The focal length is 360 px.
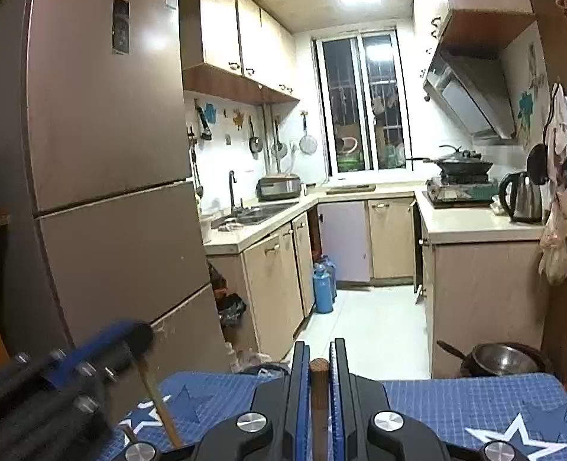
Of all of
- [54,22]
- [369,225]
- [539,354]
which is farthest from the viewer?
[369,225]

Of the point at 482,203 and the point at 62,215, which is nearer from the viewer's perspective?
the point at 62,215

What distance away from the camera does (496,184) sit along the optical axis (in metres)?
1.696

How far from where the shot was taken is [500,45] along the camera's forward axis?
1.477 metres

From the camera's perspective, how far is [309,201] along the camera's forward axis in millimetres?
2758

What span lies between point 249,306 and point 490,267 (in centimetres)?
107.5

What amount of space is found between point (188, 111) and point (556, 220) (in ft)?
7.020

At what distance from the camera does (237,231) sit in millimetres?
1888

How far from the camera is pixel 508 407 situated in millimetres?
445

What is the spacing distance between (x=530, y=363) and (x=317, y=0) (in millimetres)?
2732

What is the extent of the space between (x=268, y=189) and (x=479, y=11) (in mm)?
2244

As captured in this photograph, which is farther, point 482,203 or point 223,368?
point 482,203

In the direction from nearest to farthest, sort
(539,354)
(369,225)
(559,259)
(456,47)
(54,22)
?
(54,22), (559,259), (539,354), (456,47), (369,225)

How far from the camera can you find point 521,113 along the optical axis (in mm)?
1492

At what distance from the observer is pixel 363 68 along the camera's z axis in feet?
10.306

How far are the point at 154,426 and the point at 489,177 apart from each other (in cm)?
204.4

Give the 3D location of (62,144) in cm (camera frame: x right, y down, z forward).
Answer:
(-49.7, -19.9, 69.1)

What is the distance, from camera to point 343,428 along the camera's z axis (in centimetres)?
8.0

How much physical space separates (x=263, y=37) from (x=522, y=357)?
99.93 inches

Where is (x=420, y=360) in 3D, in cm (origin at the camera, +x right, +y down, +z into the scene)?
(74.4, 71.2, 180.9)

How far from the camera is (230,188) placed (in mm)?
2553

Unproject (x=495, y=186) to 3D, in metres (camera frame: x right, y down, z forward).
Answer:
(1.105, -0.247, 1.673)
